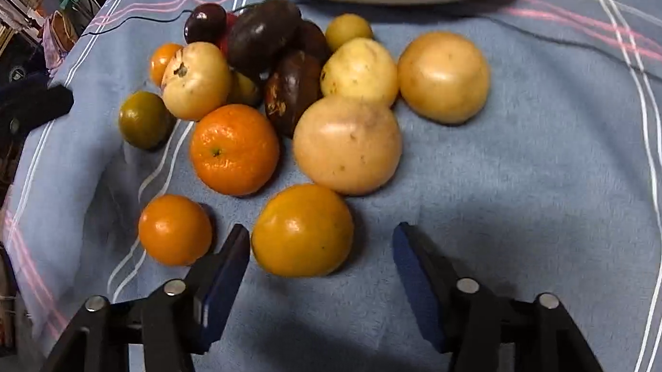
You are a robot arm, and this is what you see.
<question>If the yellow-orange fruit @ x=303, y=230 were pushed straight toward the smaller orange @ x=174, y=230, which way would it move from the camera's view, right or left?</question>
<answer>left</answer>
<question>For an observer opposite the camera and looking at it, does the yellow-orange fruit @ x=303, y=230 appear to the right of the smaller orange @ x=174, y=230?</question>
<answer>no</answer>
